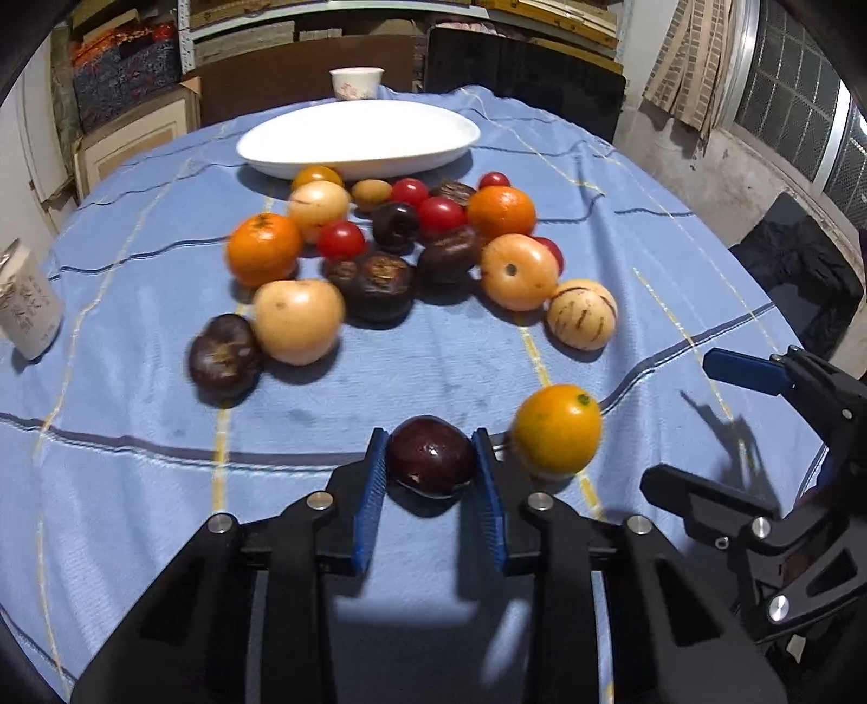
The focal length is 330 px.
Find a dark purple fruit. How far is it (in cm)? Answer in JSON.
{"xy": [428, 455], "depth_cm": 10.2}
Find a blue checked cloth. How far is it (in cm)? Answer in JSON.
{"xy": [401, 631], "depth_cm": 8.9}
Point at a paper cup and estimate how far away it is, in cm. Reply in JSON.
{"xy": [359, 82], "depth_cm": 32.8}
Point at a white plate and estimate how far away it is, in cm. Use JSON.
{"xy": [362, 138], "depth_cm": 32.0}
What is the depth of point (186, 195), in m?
0.247
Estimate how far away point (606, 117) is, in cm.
112.0
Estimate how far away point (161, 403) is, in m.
0.128
